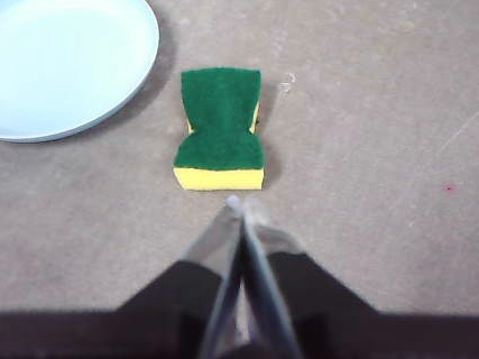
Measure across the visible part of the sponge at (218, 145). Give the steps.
True span ~ 10.0 cm
Endpoints: (218, 67), (218, 189)
Span in pixels = 189 - 67 = 122 px
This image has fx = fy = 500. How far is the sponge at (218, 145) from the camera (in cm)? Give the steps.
Depth = focal length * true span / span in pixels = 500 * 10.0 / 122 = 41.0 cm
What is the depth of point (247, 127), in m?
0.397
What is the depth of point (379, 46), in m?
0.476
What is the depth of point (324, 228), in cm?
37.4
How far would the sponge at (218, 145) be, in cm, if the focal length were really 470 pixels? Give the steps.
Depth = focal length * true span / span in pixels = 470 * 10.0 / 122 = 38.5 cm
